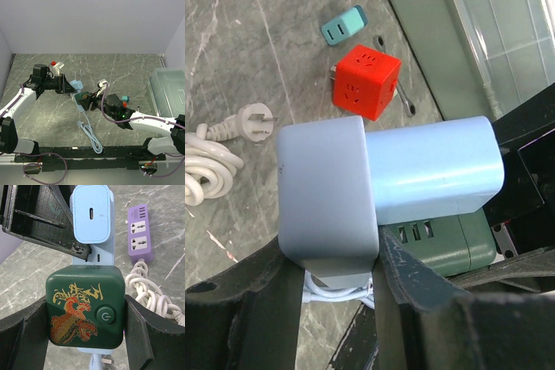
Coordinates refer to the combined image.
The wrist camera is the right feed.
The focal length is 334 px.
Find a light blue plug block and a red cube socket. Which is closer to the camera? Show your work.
Light blue plug block: at (325, 193), depth ≈ 9.4 cm
Red cube socket: at (361, 81), depth ≈ 37.9 cm
Compare the depths: 9.4 < 37.9
Closer: light blue plug block
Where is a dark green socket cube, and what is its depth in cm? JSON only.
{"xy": [437, 243], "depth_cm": 17.1}
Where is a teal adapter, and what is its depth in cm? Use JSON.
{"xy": [343, 25], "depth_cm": 39.6}
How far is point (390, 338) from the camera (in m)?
0.08
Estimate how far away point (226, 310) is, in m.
0.06
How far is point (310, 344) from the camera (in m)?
0.37
